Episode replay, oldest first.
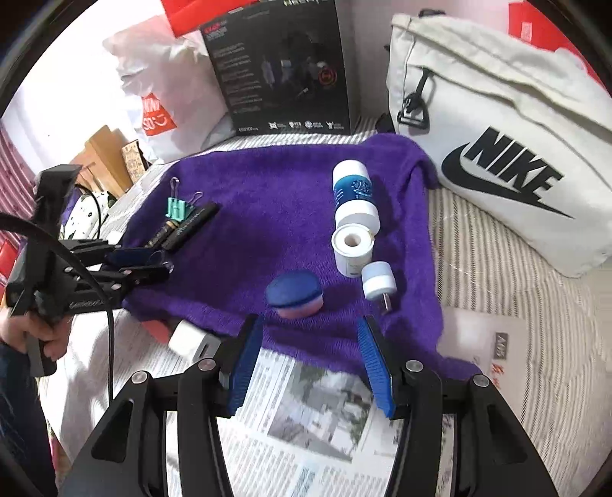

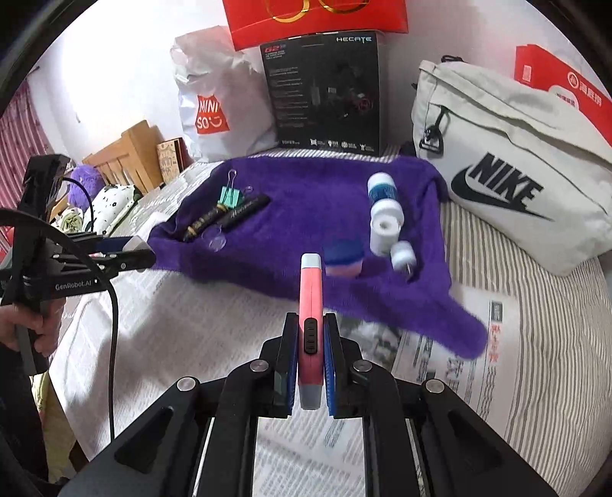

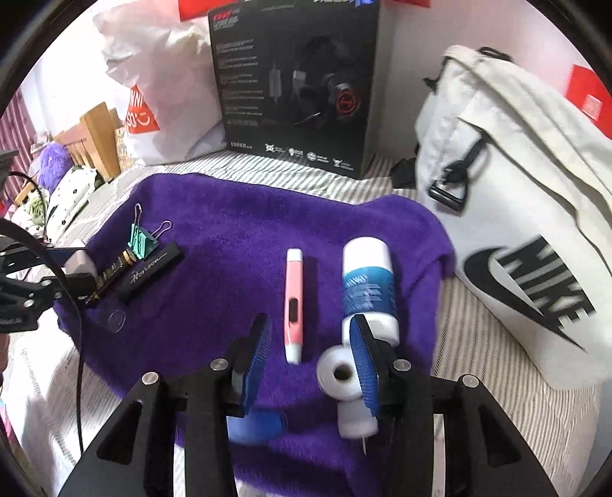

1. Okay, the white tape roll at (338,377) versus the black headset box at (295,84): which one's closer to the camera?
the white tape roll
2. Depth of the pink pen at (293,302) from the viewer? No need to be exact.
about 0.16 m
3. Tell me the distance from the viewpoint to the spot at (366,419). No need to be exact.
about 0.11 m
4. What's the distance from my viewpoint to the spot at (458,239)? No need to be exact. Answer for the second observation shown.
about 0.24 m
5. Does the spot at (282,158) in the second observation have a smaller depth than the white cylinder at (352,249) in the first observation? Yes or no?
no
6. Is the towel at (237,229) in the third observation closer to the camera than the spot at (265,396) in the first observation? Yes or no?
no
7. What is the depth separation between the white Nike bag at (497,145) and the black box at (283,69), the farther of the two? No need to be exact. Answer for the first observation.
about 0.11 m
